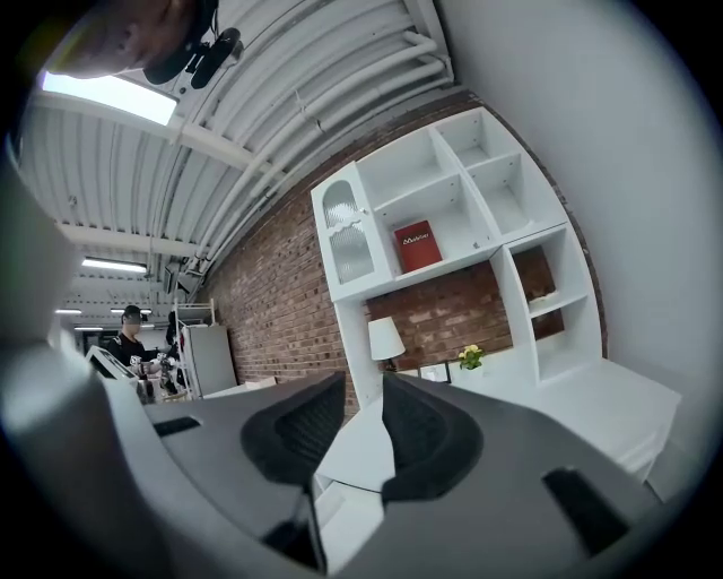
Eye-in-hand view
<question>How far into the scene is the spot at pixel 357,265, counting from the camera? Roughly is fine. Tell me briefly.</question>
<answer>It's roughly 28 inches from the lens.</answer>
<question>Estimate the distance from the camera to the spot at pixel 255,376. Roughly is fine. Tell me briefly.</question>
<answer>It's 66 inches away.</answer>
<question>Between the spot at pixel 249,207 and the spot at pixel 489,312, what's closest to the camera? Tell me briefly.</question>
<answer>the spot at pixel 489,312</answer>
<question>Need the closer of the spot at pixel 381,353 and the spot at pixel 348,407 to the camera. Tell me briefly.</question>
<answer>the spot at pixel 381,353</answer>
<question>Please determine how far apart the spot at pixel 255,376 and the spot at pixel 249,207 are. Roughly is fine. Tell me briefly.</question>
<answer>It's about 76 inches.</answer>
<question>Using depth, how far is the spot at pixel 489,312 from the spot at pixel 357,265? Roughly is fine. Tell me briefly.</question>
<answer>That's roughly 27 inches.</answer>
